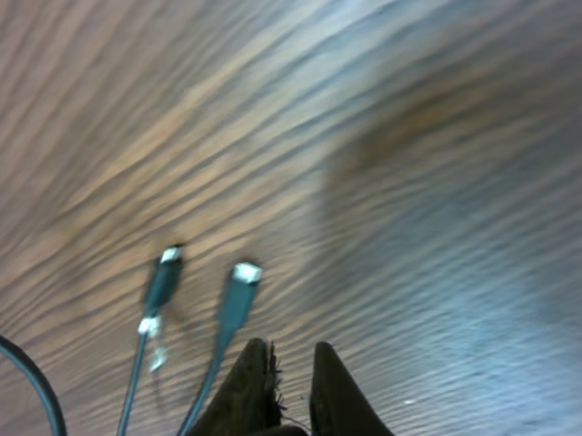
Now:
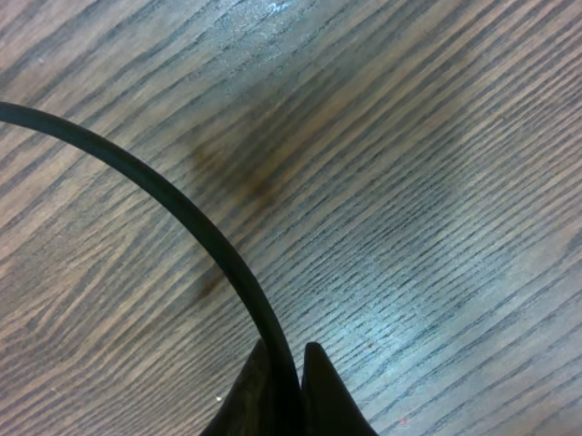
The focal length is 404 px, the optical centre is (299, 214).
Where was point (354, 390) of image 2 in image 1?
[560, 433]
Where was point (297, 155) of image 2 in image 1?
[570, 178]
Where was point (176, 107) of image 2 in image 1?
[447, 113]
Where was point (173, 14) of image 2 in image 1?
[469, 18]
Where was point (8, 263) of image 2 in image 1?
[246, 238]
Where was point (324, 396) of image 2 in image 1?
on the gripper
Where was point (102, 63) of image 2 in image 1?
[382, 64]
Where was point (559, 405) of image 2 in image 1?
out of view
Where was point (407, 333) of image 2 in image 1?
out of view
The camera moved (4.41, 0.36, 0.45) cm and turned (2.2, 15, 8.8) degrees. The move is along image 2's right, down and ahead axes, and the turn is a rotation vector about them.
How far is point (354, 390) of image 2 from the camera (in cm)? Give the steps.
Match in image 1: (560, 433)
Lens distortion: small
With the camera's turn undone = (560, 433) rotated by (-2.2, -15, -8.8) degrees = (459, 393)
Disparity in x = 459 − 354 = 105 px
Pixels from centre = 459 − 299 = 160 px
Depth = (focal length × move right − pixels from centre × move ahead) ÷ disparity = (404 × 4.41 − 160 × 0.45) ÷ 105 = (1781.64 − 72) ÷ 105 = 1709.64 ÷ 105 = 16.3 cm
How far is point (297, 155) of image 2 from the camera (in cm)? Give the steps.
Match in image 1: (570, 178)
Lens distortion: small
With the camera's turn undone = (570, 178) rotated by (-2.2, -15, -8.8) degrees = (430, 169)
Disparity in x = 430 − 297 = 133 px
Pixels from centre = 430 − 299 = 131 px
Depth = (focal length × move right − pixels from centre × move ahead) ÷ disparity = (404 × 4.41 − 131 × 0.45) ÷ 133 = (1781.64 − 58.95) ÷ 133 = 1722.69 ÷ 133 = 13.0 cm
